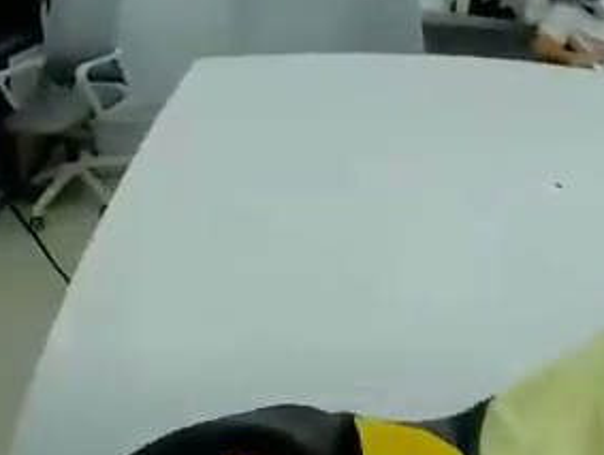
From the viewpoint, point column 178, row 9 is farther than the table at column 363, row 204 by approximately 180.5 centimetres.
Point column 474, row 312 lies at roughly 30.2 centimetres from the camera.
The straight-line distance between the table at column 363, row 204 and point column 474, row 312 is 16.1 centimetres.
Looking through the camera, point column 385, row 389 is about 25.5 centimetres away.
The distance from point column 289, row 225 to point column 178, row 9 is 228.9 centimetres.
The nearer to the camera, of point column 289, row 225 and point column 466, row 291, is point column 466, row 291.
Straight-line distance, point column 385, row 389 to point column 447, row 231: 17.7 centimetres.
The range from the camera to point column 511, row 90 is 74.1 centimetres.
